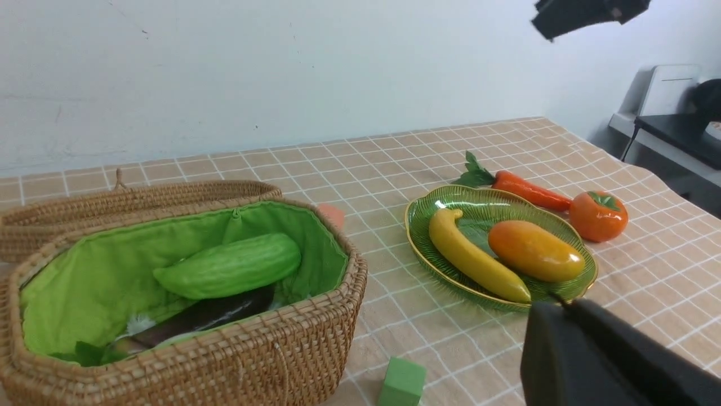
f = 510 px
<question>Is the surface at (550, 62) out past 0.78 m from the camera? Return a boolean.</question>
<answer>true</answer>
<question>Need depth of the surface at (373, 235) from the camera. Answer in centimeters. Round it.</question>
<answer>69 cm</answer>
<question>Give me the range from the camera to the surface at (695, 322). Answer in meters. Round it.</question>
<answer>0.65 m</answer>
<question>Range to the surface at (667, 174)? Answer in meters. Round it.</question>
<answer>1.24 m</answer>
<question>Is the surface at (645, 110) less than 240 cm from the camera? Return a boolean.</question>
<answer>true</answer>
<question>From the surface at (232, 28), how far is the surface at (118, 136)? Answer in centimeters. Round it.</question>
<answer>22 cm</answer>
